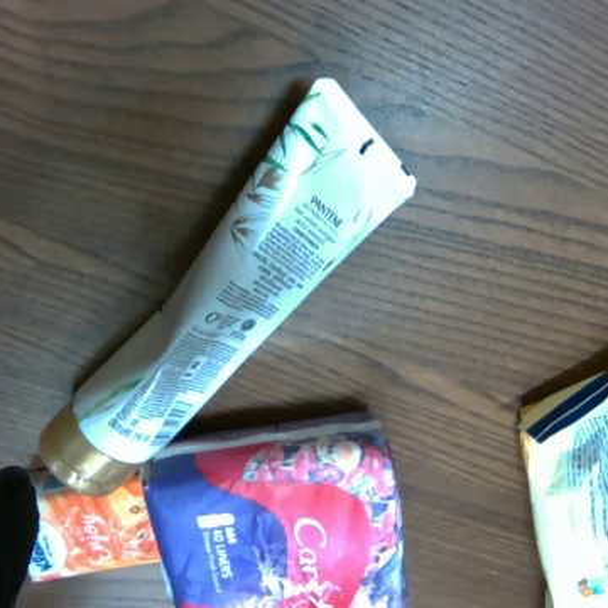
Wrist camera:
If the image is turned a quarter turn counterclockwise, does the white shampoo tube end up lower or higher than the small orange packet at (95, 532)?
=> higher
If the small orange packet at (95, 532) is pushed straight away from the white shampoo tube, which way does the small orange packet at (95, 532) slide in the image, left or right?
=> left
Suppose the image is a map with north at the top. Is the small orange packet at (95, 532) north of the white shampoo tube?
=> no
